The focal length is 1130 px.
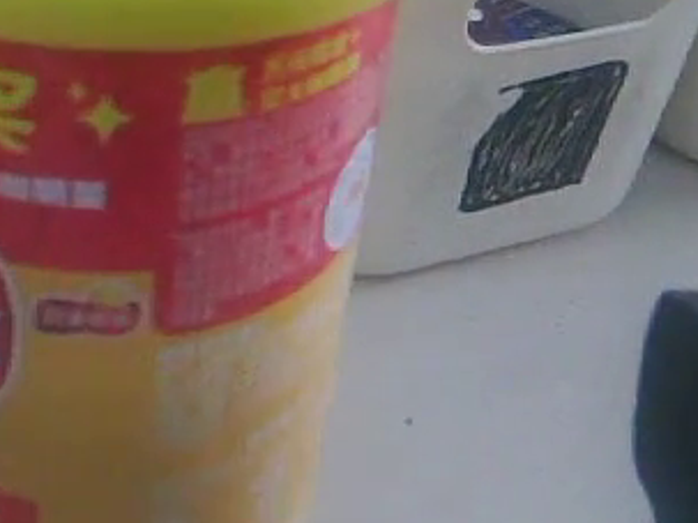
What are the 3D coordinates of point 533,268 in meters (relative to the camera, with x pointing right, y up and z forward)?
(0.062, -0.002, 0.403)

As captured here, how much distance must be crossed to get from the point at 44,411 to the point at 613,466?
0.794ft

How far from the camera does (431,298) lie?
385 millimetres

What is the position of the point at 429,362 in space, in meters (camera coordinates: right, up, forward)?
(0.024, -0.030, 0.362)

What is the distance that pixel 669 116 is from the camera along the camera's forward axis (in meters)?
0.46

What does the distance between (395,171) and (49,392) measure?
23.4cm

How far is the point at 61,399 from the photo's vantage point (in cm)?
12.3

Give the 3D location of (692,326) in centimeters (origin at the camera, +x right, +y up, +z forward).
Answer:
(3.1, -0.5, 11.2)

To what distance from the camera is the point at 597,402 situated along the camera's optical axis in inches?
14.05

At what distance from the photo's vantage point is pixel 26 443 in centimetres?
12.8

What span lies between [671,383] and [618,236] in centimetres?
31.2

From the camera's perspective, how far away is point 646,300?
0.12 metres

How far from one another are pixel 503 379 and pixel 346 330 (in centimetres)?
4.9

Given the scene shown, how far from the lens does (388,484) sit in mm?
324

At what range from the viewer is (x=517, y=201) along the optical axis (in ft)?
1.25

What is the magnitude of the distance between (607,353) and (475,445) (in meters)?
0.06

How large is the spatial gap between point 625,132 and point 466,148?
65mm

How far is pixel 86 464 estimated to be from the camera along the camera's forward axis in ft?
0.42
